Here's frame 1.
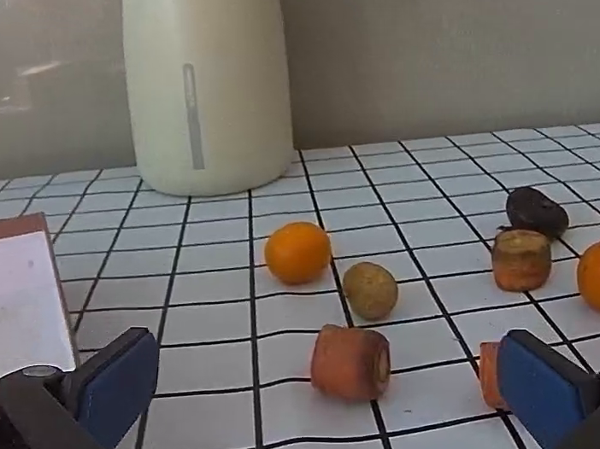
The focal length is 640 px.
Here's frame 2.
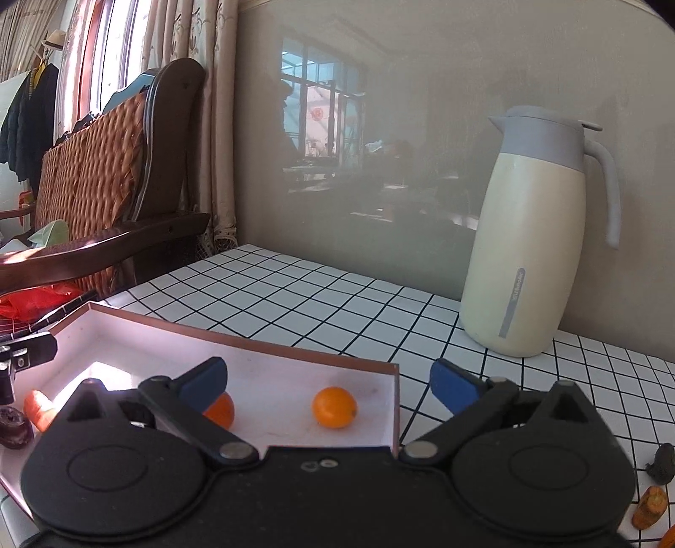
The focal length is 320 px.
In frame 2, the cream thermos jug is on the right.
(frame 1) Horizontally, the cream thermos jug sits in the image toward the left.
